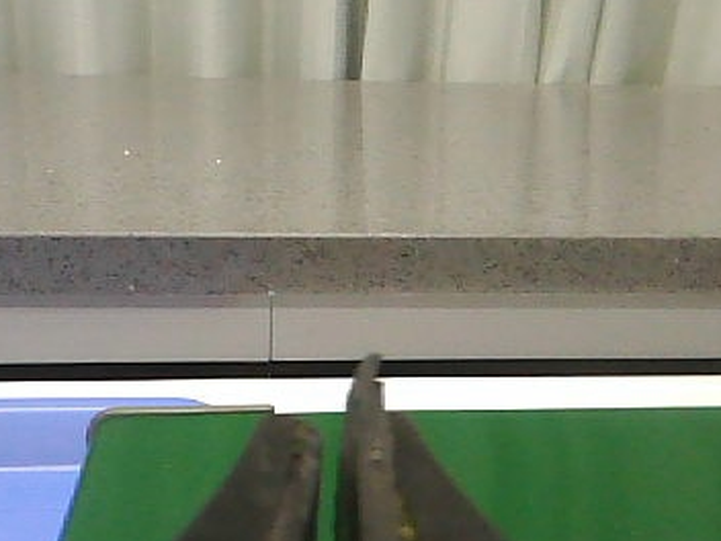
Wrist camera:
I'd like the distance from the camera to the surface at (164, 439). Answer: The surface at (164, 439) has a depth from the camera of 0.412 m.
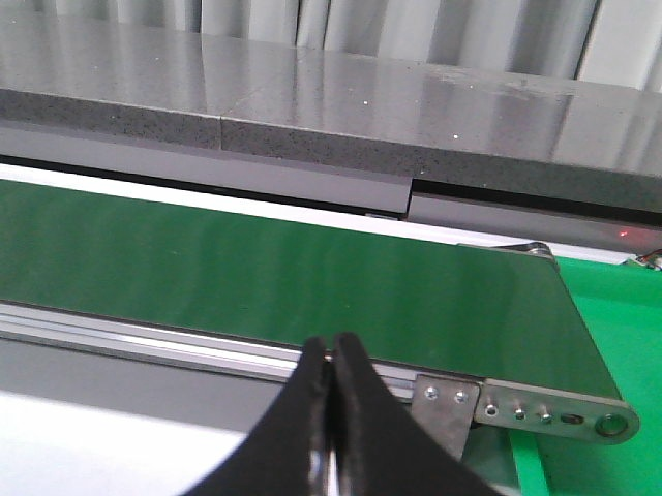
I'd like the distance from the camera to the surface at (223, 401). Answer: The surface at (223, 401) has a depth from the camera of 0.332 m.
